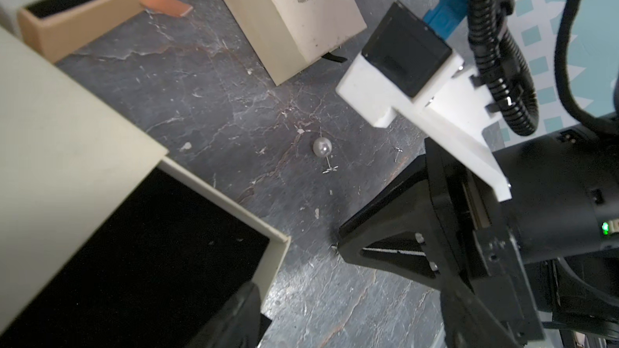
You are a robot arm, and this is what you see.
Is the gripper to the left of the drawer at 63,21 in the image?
no
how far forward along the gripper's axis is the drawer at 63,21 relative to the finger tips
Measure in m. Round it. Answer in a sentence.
In the pointing direction, the distance still to close between the jaws and the drawer at 63,21 is 0.03m.
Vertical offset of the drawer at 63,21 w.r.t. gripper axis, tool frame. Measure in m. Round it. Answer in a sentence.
The end-effector-frame vertical offset from the gripper line to the drawer at 63,21 comes out to 0.08m up.
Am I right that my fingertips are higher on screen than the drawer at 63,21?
No.
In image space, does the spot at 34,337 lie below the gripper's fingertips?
Yes.
